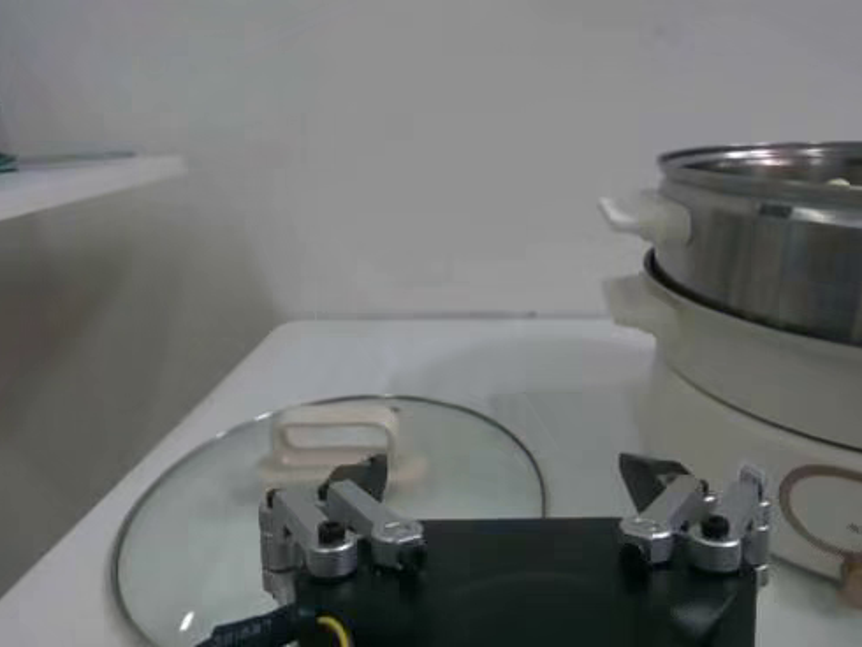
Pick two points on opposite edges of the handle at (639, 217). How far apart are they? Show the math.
Actual size ≈ 4.9 cm
Edges: (604, 217), (690, 217)
Size in pixels = 690 − 604 = 86 px
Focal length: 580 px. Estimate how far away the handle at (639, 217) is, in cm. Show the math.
Depth = focal length × actual size / size in pixels = 580 × 4.9 / 86 = 33.0 cm
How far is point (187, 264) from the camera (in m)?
0.731
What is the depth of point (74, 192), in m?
0.439
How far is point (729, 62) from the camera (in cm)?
61.8
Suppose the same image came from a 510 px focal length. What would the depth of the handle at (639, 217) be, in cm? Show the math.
Depth = focal length × actual size / size in pixels = 510 × 4.9 / 86 = 29.1 cm
